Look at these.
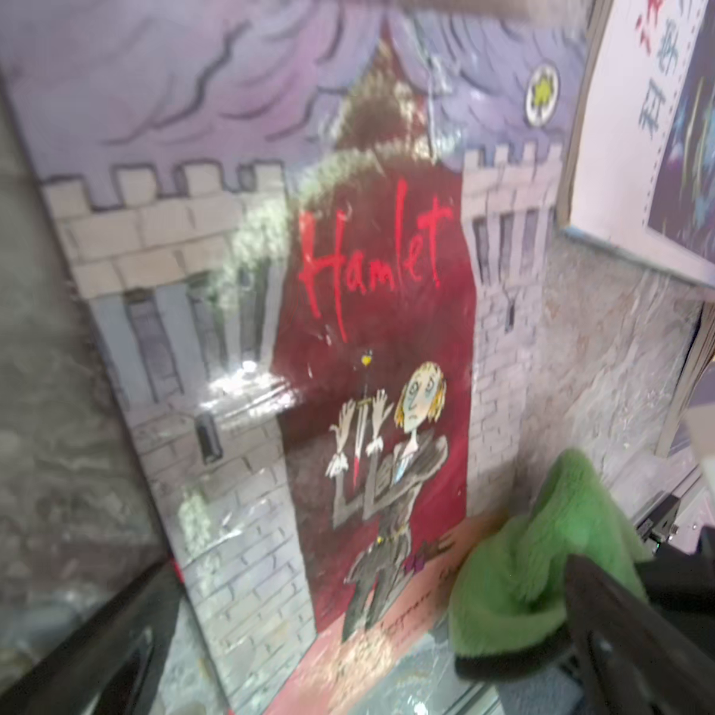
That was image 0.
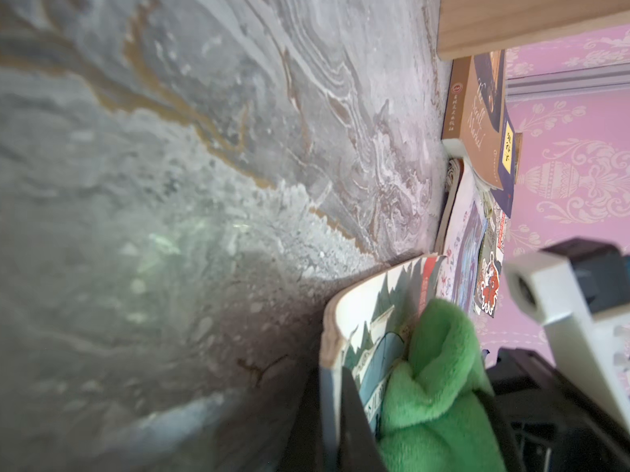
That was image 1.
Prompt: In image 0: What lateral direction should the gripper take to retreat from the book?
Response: Left

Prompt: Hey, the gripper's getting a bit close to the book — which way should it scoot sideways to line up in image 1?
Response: Right

